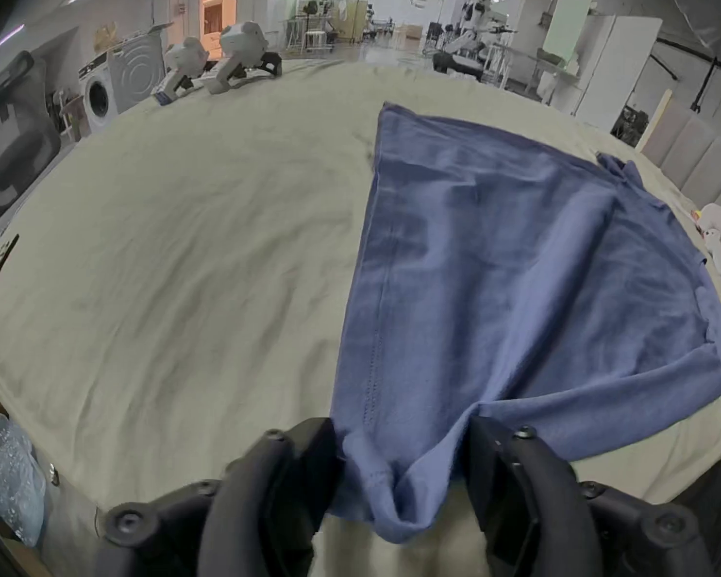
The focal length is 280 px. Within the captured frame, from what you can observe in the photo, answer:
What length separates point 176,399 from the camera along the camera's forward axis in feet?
0.393

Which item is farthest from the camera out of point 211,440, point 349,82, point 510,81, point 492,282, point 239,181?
point 510,81

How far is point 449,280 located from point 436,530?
141 millimetres

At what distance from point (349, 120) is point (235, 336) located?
322 mm

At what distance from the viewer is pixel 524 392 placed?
0.131 m

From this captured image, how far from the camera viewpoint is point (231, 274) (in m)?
0.169

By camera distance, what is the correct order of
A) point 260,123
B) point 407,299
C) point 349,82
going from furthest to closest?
point 349,82, point 260,123, point 407,299

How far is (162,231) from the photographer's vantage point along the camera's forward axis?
19.5 centimetres

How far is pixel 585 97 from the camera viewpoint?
1.951 m

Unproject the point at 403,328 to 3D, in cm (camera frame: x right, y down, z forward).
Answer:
(2.3, 2.2, 14.7)

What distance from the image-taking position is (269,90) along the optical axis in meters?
0.457

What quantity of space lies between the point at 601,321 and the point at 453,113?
41.4 cm

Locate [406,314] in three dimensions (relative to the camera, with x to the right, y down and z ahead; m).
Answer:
(0.025, 0.015, 0.151)

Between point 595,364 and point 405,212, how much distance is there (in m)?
0.181

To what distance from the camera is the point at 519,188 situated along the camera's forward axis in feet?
0.793

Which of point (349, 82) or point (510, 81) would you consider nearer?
point (349, 82)

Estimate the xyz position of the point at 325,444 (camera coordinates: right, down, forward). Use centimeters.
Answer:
(-1.6, 6.1, 9.8)

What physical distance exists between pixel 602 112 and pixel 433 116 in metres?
3.095

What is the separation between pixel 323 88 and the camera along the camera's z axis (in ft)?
1.484

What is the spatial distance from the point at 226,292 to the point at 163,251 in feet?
0.261

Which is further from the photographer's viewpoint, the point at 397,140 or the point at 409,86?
the point at 409,86

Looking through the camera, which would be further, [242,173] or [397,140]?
[397,140]

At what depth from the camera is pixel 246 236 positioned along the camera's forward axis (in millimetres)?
190
